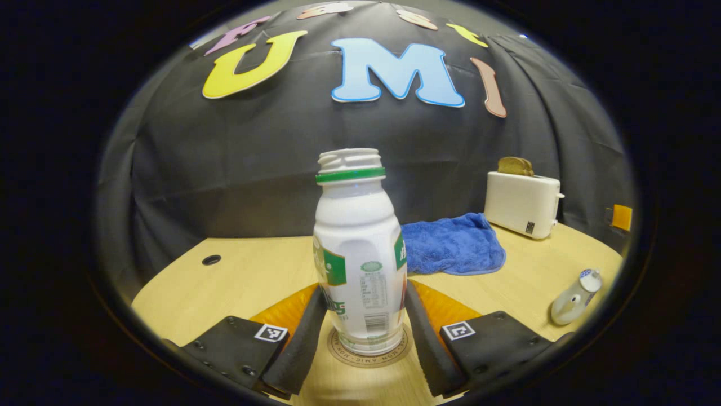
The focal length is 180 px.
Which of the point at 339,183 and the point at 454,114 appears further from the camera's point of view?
the point at 454,114

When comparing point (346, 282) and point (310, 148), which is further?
point (310, 148)

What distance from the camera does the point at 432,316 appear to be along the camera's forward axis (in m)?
0.081

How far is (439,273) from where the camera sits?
25.6 cm

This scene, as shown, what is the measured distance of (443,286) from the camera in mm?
223

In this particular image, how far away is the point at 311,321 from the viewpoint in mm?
87

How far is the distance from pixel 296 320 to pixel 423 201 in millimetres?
424

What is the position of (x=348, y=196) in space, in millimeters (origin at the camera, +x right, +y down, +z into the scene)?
(-6, -5, 90)

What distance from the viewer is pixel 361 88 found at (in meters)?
0.347

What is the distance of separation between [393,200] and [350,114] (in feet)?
0.840

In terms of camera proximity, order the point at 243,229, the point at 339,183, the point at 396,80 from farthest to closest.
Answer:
the point at 243,229 → the point at 396,80 → the point at 339,183

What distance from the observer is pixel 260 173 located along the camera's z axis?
1.247 feet

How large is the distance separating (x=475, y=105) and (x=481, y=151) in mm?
162

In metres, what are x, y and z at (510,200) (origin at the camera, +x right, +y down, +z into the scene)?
(0.381, -0.016, 0.339)

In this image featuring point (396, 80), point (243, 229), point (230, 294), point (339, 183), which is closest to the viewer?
point (339, 183)

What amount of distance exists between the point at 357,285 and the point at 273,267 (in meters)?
0.279

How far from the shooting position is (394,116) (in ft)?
1.231

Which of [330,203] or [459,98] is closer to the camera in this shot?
[330,203]

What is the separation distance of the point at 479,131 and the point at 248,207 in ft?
2.202

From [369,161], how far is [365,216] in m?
0.032

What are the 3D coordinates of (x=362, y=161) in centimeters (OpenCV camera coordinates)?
(0.1, -2.6, 9.0)

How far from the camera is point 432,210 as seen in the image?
0.453 m

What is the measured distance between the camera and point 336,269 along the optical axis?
9.0 cm
